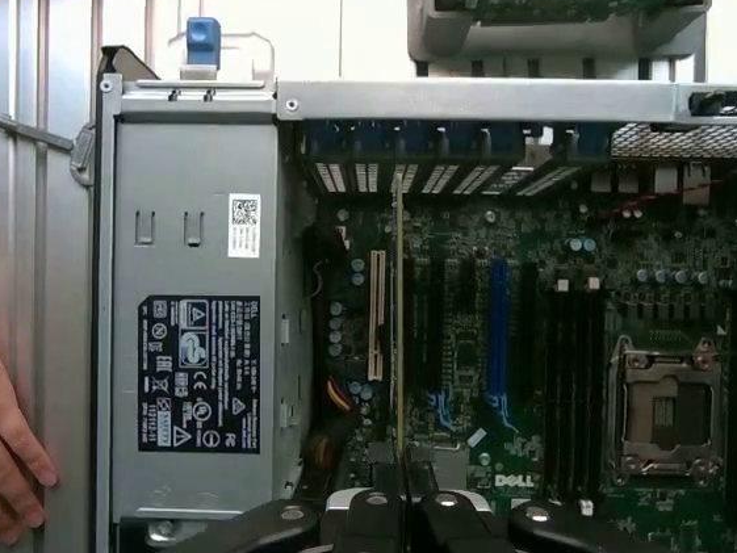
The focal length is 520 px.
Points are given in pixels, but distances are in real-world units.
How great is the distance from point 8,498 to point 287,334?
0.28 metres

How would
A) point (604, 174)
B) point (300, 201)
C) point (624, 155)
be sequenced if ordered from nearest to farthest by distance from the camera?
point (300, 201), point (624, 155), point (604, 174)

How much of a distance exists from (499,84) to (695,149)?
164 millimetres

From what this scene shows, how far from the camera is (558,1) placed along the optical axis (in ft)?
1.08

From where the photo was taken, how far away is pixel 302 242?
11.47 inches

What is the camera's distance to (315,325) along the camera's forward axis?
0.34m

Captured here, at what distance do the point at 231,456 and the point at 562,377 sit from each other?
0.765 feet

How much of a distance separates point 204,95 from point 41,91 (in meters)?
0.25

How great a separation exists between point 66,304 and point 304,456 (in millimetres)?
217

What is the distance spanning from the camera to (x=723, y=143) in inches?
11.29

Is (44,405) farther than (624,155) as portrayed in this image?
Yes

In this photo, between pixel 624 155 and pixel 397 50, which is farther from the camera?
pixel 397 50

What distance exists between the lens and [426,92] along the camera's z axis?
20.3 centimetres

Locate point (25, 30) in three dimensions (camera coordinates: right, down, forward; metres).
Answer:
(-0.249, -0.179, 0.373)

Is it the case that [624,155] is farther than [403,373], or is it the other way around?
[403,373]

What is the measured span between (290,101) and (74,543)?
0.36m

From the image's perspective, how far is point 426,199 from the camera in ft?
1.16

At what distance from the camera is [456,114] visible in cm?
20.2

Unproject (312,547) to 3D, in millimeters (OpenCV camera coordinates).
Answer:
(-10, 49, 92)

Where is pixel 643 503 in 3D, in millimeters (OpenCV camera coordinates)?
(187, 155, 348)

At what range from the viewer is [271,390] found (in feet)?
0.68

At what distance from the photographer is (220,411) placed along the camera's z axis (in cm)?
20.8

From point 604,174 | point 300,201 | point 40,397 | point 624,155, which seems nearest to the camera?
point 300,201
